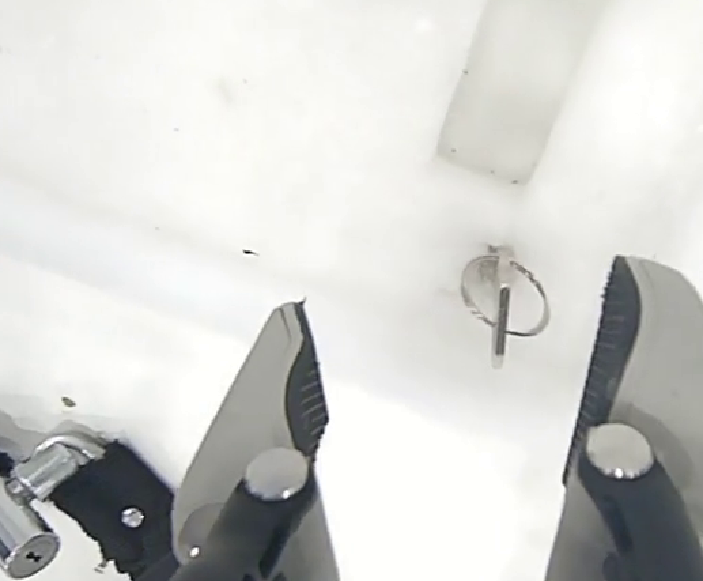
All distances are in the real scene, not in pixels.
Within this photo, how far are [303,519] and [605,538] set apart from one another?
0.124ft

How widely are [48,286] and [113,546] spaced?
0.325 feet

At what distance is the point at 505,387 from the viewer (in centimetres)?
20.4

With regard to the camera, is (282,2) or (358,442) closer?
(282,2)

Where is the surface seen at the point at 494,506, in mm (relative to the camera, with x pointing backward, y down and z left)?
(-225, 76, -48)

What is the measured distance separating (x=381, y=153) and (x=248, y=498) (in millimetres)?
87

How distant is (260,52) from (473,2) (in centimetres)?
4.8

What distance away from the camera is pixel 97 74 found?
0.16 metres

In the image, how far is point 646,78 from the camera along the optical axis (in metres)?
0.13

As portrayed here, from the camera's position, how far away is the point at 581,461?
0.262 ft

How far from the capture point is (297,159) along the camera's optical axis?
6.11 inches

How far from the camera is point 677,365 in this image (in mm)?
87

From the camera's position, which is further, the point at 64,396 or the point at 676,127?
the point at 64,396

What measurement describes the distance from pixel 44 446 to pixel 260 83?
171 mm

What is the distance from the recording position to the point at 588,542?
76 mm

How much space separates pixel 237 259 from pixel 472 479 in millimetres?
114

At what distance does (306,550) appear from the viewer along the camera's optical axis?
0.09m

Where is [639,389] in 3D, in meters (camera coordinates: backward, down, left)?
(-0.087, 0.014, -0.040)

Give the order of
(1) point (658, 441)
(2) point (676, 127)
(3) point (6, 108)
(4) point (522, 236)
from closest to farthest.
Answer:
(1) point (658, 441), (2) point (676, 127), (4) point (522, 236), (3) point (6, 108)

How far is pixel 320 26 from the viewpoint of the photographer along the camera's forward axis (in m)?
0.14

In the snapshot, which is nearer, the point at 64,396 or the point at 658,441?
the point at 658,441

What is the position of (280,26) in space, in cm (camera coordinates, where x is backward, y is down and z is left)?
(-14.5, -5.7, 1.6)

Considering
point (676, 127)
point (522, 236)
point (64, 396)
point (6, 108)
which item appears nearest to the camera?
point (676, 127)
